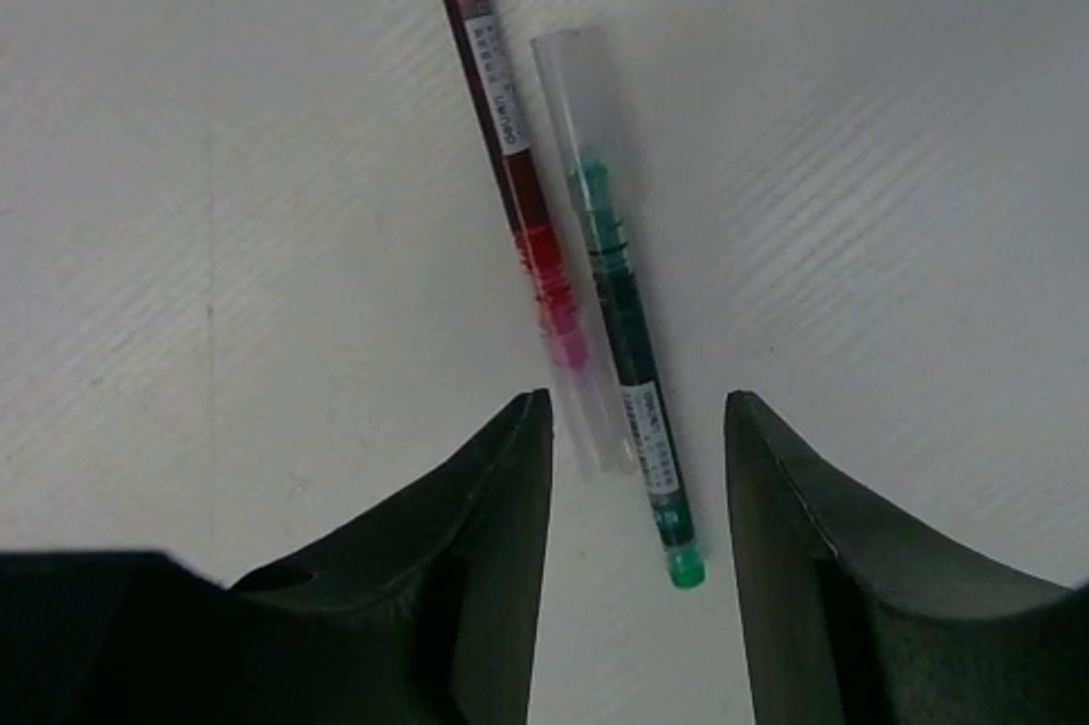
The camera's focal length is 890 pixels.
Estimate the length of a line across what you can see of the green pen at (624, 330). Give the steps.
Actual span ≈ 14.1 cm
Endpoints: (564, 31), (675, 584)
Span in the image = sqrt((675 - 564)^2 + (584 - 31)^2) = 564 px
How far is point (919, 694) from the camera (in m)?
0.047
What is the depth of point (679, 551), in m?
0.225
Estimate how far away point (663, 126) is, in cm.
20.2
